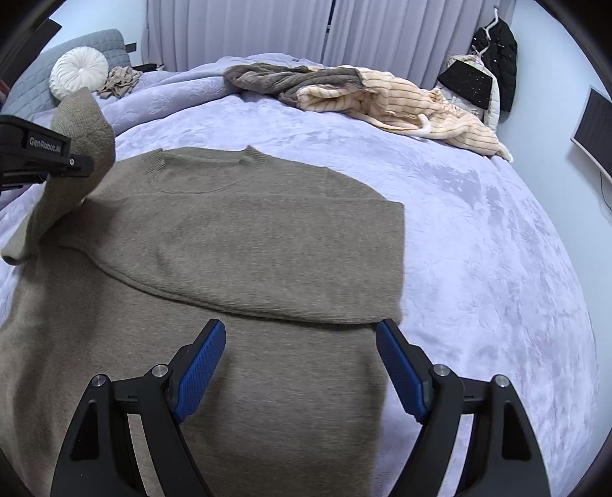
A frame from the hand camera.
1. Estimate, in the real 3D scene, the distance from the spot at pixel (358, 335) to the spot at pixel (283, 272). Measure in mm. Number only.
75
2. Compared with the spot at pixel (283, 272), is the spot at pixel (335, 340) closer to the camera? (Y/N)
Y
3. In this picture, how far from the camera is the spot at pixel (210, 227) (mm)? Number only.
210
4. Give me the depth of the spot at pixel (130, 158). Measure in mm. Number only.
253
